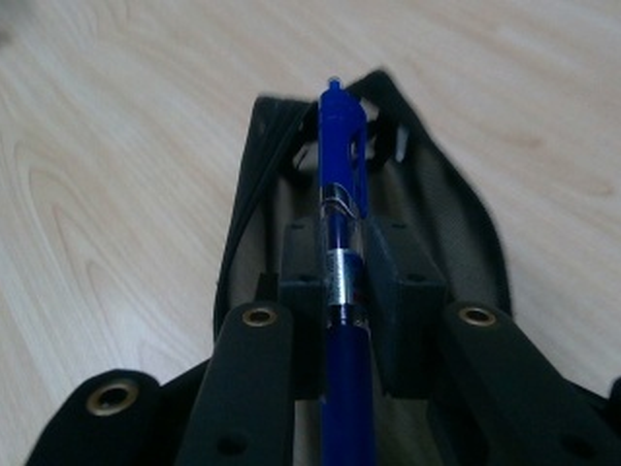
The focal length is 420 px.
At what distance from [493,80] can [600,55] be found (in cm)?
6.5

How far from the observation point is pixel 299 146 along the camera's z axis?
0.217 m

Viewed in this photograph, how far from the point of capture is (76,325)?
0.211 m

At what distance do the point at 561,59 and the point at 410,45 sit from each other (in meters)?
0.090

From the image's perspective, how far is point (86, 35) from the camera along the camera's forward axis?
1.056 feet

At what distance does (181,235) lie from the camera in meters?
0.228

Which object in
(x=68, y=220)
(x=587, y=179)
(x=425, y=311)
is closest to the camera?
(x=425, y=311)

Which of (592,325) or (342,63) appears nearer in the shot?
(592,325)

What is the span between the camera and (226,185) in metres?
0.240

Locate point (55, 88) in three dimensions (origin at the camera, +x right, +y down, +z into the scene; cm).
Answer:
(-18.4, -10.4, 29.8)

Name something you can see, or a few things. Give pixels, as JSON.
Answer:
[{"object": "blue pen", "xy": [344, 208]}]

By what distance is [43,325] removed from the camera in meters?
0.214

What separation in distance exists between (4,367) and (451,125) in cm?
26.8

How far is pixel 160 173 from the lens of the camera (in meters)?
0.250

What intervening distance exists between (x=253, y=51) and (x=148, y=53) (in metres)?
0.079

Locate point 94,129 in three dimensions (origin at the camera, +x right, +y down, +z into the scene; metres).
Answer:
(-0.143, -0.068, 0.274)

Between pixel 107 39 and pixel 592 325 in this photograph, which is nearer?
pixel 592 325

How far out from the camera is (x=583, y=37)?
10.24 inches
